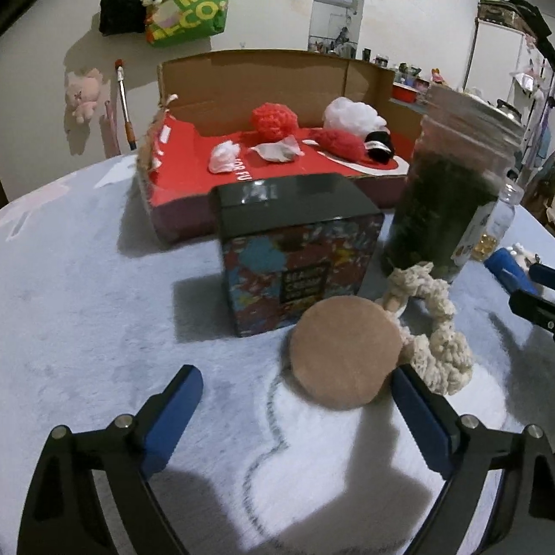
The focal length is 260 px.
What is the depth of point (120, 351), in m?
0.114
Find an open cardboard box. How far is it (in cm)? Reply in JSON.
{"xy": [252, 86], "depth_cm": 28.4}
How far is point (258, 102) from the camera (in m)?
0.308
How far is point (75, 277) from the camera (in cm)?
14.1
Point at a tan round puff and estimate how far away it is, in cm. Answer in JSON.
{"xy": [345, 351], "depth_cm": 11.5}
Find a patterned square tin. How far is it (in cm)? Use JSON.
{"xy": [296, 252], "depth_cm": 9.9}
